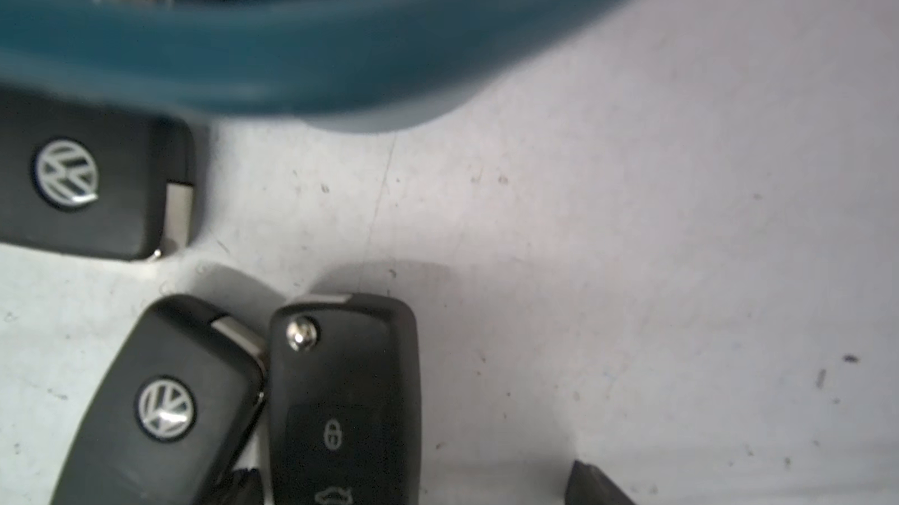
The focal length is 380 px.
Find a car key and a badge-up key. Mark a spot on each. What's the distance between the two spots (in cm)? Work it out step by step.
Car key: pixel (345, 439), depth ~ 7.9 cm
Badge-up key: pixel (156, 434), depth ~ 8.3 cm
Gap across the image ~ 4.2 cm
Depth gap = 8.3 - 7.9 = 0.4 cm
Distance = sqrt(gap across the image**2 + depth gap**2) = sqrt(4.2**2 + 0.4**2) = 4.2 cm
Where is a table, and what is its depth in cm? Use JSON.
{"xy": [703, 288], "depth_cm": 9.3}
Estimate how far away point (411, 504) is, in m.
0.083
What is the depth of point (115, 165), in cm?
7.8
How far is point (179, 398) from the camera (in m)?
0.082
